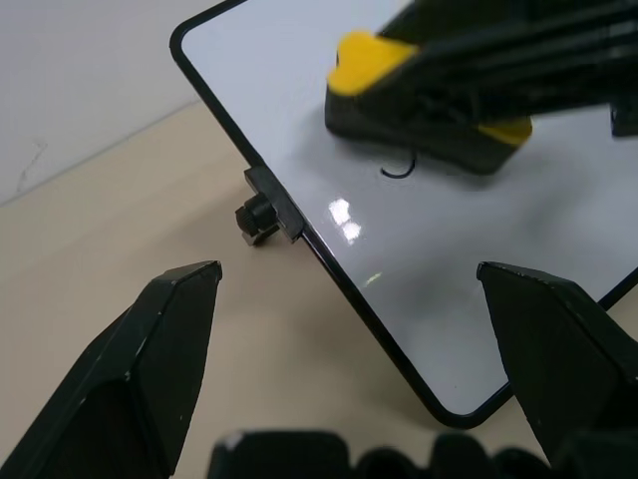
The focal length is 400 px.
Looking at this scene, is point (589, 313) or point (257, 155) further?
point (257, 155)

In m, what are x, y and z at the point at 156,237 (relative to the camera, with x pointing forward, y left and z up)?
(0.271, 0.111, 0.005)

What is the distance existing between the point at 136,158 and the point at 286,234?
244mm

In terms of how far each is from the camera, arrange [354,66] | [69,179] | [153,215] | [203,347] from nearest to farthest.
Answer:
[203,347] < [354,66] < [153,215] < [69,179]

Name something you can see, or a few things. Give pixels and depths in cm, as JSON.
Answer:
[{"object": "eraser", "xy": [429, 101], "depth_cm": 10.5}, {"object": "knob", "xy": [257, 215], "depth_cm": 14.7}]

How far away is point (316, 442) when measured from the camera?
5.0 cm

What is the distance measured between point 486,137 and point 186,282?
98mm

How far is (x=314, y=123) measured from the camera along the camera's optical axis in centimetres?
16.0

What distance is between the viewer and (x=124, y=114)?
36.5cm

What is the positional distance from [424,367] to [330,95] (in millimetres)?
98

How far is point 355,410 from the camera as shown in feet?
0.540

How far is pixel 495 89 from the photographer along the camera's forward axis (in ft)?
0.306

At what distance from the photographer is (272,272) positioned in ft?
0.743

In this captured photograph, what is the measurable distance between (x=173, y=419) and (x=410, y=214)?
11.1cm

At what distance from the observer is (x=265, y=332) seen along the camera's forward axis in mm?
203

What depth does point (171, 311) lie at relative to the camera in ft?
0.238

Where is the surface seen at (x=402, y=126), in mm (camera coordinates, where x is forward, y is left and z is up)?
(117, -25, 35)

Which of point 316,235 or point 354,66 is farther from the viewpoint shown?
point 316,235
